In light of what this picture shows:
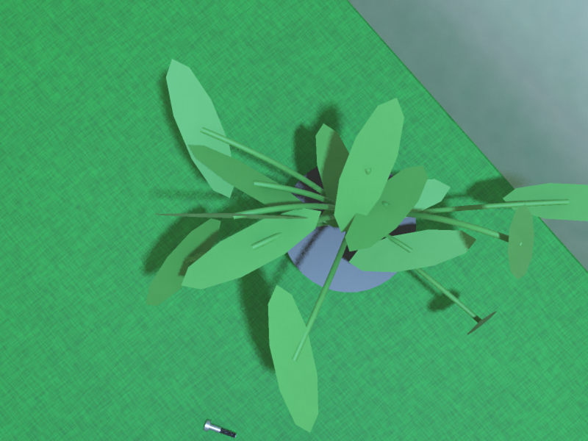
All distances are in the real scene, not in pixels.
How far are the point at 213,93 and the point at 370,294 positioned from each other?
9.90 inches

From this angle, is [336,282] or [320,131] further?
[336,282]

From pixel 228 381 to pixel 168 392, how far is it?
59mm

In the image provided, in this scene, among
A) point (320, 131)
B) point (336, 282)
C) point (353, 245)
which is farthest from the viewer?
point (336, 282)

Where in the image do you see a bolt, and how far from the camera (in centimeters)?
(217, 429), 104.8 centimeters

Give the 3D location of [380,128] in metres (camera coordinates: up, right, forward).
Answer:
(0.056, 0.053, 0.674)

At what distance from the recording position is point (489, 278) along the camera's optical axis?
1.070m

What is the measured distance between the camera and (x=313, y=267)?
3.163 ft

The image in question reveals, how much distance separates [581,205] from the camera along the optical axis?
83.9cm

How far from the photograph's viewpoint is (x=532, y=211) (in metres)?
0.853

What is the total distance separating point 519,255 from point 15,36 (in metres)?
0.615

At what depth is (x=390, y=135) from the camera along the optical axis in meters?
0.674

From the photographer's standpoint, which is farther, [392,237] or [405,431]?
[405,431]

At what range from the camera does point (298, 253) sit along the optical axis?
0.965 m

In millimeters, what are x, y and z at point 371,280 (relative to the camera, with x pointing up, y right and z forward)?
(-53, 68, 963)

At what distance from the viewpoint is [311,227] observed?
2.333 ft

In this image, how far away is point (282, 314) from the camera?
27.11 inches

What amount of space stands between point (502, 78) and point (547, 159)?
129 mm
